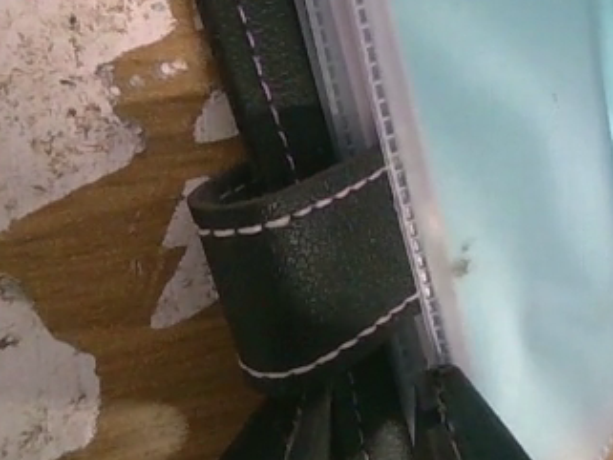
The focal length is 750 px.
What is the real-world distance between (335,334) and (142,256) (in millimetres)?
24

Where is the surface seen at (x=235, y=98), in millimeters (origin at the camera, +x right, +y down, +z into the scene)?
(-8, -15, 86)

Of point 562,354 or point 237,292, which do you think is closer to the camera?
point 237,292

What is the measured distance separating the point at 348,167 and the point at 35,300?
0.119 ft

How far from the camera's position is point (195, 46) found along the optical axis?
0.086 meters

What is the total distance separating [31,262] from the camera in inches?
3.24

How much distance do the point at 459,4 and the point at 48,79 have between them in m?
0.046

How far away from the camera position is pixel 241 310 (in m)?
0.081

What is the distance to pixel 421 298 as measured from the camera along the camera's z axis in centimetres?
8.9

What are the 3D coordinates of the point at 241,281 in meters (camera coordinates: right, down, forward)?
(-0.007, 0.005, 0.080)

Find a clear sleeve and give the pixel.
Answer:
(503, 159)

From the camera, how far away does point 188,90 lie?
0.086 metres

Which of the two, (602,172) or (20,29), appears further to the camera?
(602,172)

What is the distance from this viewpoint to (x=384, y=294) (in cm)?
8.6

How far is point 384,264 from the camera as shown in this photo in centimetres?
8.5

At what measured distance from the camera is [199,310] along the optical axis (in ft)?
0.302
